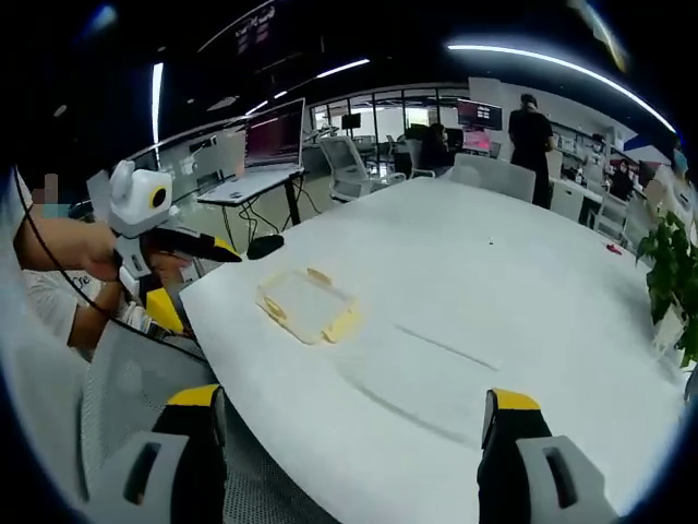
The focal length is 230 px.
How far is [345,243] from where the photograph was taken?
532 millimetres

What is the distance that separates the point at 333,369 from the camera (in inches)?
10.76

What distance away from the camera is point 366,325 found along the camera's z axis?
1.072ft

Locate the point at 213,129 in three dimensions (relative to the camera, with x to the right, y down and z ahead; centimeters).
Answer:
(-316.2, -345.6, 377.3)

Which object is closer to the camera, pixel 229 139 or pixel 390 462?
pixel 390 462

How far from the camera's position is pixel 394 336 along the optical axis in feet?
1.00

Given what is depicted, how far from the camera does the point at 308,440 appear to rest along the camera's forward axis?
7.82 inches

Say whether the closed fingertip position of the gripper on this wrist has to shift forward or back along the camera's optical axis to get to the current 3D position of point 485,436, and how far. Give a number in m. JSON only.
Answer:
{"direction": "back", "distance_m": 0.060}

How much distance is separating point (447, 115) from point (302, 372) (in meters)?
4.79

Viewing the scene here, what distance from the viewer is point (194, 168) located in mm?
3882

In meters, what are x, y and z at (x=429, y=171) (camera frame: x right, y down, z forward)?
(0.693, -0.942, 1.785)

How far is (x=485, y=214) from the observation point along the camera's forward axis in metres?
0.62

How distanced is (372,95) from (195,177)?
432.5 cm

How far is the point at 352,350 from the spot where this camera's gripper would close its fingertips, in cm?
17.1

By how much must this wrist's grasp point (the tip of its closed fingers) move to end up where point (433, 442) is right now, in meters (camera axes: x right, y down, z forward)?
(0.074, 0.113, 0.054)

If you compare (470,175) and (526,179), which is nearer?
(526,179)

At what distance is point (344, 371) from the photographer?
0.881 ft

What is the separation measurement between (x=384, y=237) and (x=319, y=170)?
4437 mm

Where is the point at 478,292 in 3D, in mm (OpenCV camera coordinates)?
(221, 22, 354)

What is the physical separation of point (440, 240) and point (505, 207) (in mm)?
430

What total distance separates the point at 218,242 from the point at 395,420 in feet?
1.01

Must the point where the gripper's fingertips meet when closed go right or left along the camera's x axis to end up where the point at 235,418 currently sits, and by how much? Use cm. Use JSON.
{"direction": "left", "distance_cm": 16.0}

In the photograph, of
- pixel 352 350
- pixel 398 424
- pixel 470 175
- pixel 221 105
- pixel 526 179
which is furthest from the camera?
pixel 221 105

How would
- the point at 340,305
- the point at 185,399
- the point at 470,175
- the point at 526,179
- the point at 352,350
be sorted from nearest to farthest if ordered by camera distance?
the point at 185,399 → the point at 352,350 → the point at 340,305 → the point at 526,179 → the point at 470,175

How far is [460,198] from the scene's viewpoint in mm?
764

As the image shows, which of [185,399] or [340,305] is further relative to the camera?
[340,305]

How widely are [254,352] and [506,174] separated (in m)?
1.16
